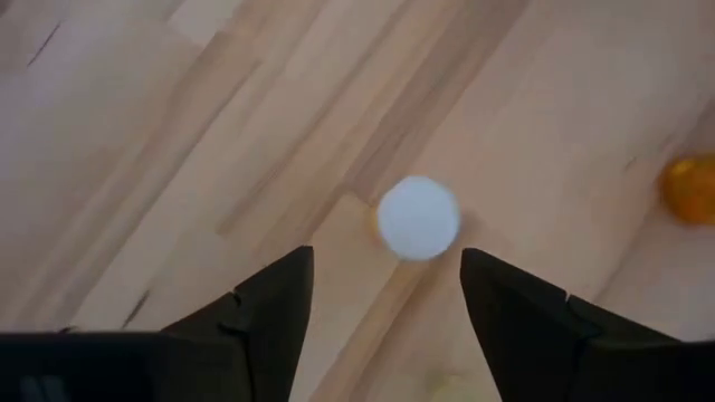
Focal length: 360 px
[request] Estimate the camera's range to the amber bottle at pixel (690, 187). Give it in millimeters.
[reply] 173 millimeters
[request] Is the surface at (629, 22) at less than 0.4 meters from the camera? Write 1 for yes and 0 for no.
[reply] 1
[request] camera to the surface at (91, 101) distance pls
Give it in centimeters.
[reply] 17.0 centimeters
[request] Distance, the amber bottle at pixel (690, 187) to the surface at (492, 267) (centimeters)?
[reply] 15.4 centimeters
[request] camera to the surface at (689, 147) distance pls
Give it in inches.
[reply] 7.4 inches
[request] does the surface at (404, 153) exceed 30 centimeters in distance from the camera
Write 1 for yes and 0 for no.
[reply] 0
